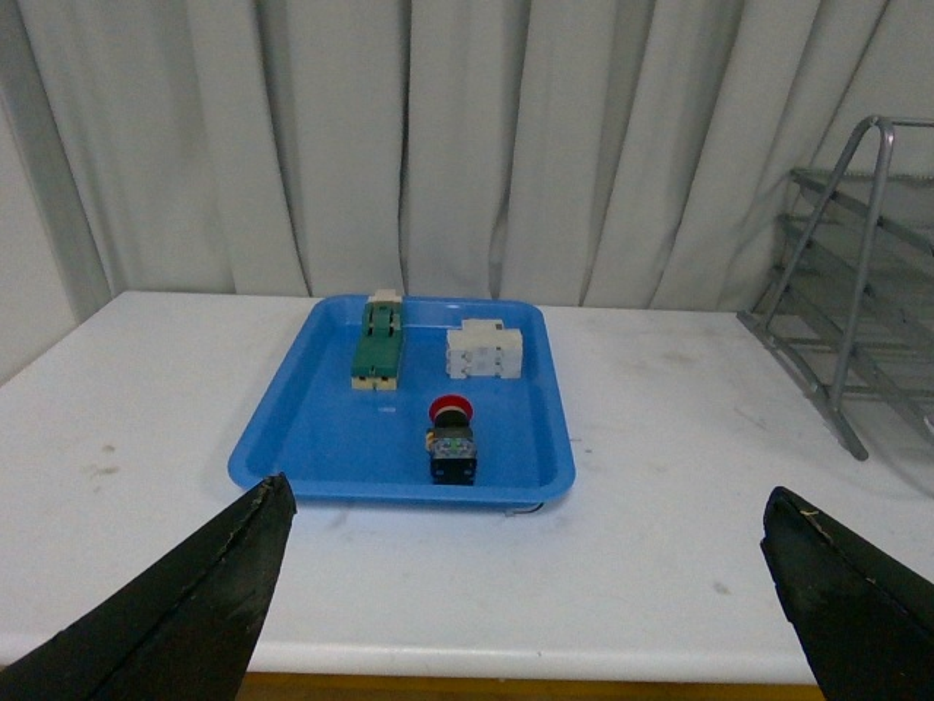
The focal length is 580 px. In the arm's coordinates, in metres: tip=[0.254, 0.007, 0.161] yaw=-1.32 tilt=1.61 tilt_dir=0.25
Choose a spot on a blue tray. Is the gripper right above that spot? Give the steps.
Blue tray: pixel (337, 440)
Going straight down, the gripper lands: below the picture
Offset right in the picture ≈ -0.112 m
Offset up in the picture ≈ 0.335 m
Picture right, in the arm's axes = (cos(yaw), sin(yaw)) = (cos(-1.32), sin(-1.32)) = (0.248, -0.969)
Picture up, in the arm's axes = (-sin(yaw), cos(yaw)) = (0.969, 0.248)
Move = offset right × picture right + offset up × picture up = -0.112 × (0.248, -0.969) + 0.335 × (0.969, 0.248) = (0.297, 0.192) m
Target = tip + move = (0.254, 0.007) + (0.297, 0.192) = (0.551, 0.199) m
Distance to move = √(0.297² + 0.192²) = 0.354 m
Lined up (within 0.02 m)? 0.354 ≥ 0.02, so no
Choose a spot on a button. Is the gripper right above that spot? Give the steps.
Button: pixel (450, 440)
Going straight down, the gripper lands: below the picture
Offset right in the picture ≈ -0.014 m
Offset up in the picture ≈ 0.299 m
Picture right, in the arm's axes = (cos(yaw), sin(yaw)) = (cos(-1.32), sin(-1.32)) = (0.248, -0.969)
Picture up, in the arm's axes = (-sin(yaw), cos(yaw)) = (0.969, 0.248)
Move = offset right × picture right + offset up × picture up = -0.014 × (0.248, -0.969) + 0.299 × (0.969, 0.248) = (0.286, 0.088) m
Target = tip + move = (0.254, 0.007) + (0.286, 0.088) = (0.540, 0.095) m
Distance to move = √(0.286² + 0.088²) = 0.299 m
Lined up (within 0.02 m)? 0.299 ≥ 0.02, so no
